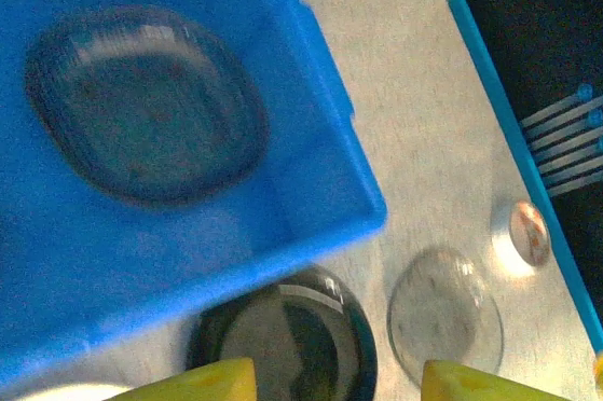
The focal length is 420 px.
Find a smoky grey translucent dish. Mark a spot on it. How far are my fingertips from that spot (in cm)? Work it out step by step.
Where the fingertips would meet: at (337, 382), depth ~ 9.3 cm
Smoky grey translucent dish: at (144, 104), depth ~ 28.9 cm
Ahead = object depth - fingertip depth = 28.9 - 9.3 = 19.6 cm
Right of the fingertips ~ -13.1 cm
Down from the fingertips ~ -12.0 cm
Total distance = sqrt(ahead**2 + right**2 + down**2) = sqrt(19.6**2 + (-13.1)**2 + (-12.0)**2) = 26.5 cm
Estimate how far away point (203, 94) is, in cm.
31.3
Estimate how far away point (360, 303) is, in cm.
36.5
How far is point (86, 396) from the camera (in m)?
0.227
